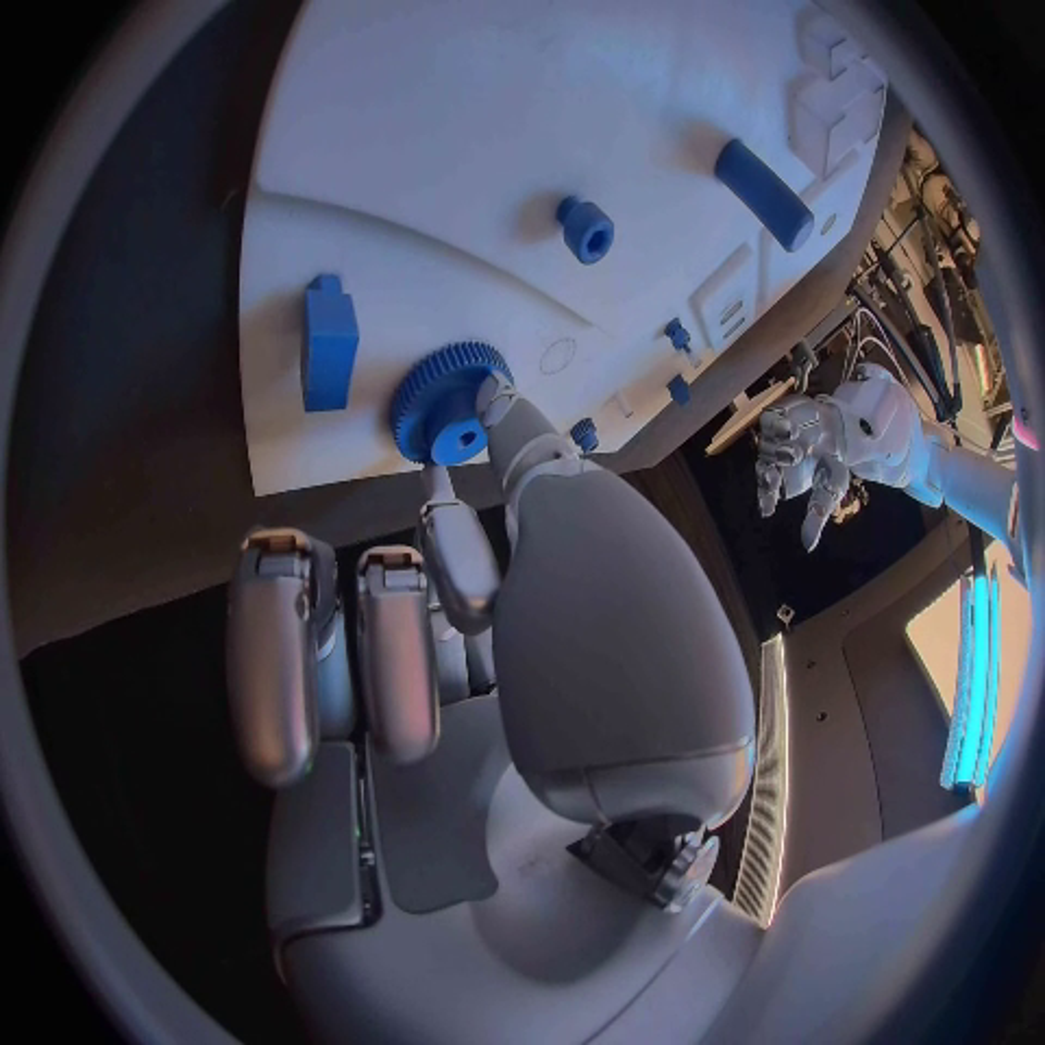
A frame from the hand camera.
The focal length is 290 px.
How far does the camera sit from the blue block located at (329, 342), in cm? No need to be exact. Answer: 6 cm
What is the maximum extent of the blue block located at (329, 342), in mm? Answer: 31 mm
